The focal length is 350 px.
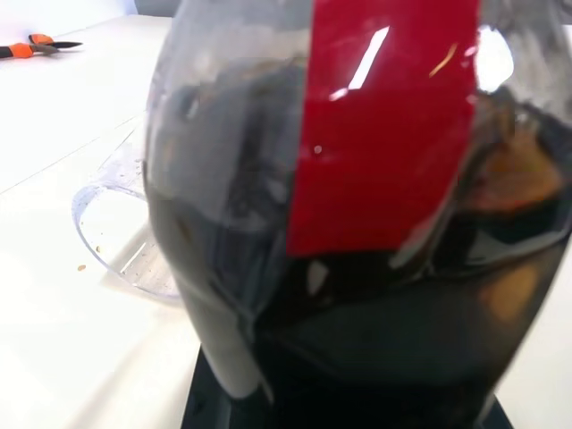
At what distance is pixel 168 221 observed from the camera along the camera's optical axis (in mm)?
107

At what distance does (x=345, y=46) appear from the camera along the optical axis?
0.312 feet

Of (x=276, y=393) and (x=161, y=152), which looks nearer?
(x=276, y=393)

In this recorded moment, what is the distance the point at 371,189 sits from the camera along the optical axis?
0.089 meters

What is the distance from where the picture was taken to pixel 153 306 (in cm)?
15.1

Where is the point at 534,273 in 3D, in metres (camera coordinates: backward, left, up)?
(-0.100, -0.072, -0.017)

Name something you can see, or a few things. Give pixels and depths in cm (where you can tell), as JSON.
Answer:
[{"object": "red label", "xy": [381, 124], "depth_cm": 9.2}, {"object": "wine glass", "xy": [115, 236]}]

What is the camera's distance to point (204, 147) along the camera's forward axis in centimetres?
10.3

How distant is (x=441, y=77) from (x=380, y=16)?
0.026m

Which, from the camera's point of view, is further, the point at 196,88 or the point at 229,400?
the point at 196,88

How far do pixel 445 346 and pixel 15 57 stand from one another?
613mm

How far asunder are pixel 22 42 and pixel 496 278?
0.688 metres

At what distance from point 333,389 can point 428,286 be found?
36 mm

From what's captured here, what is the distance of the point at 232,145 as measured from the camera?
0.326ft

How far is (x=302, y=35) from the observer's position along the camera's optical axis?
9.9cm

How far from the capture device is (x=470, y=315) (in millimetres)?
91

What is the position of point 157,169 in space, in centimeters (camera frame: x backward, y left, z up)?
(-11.1, 4.0, 1.5)
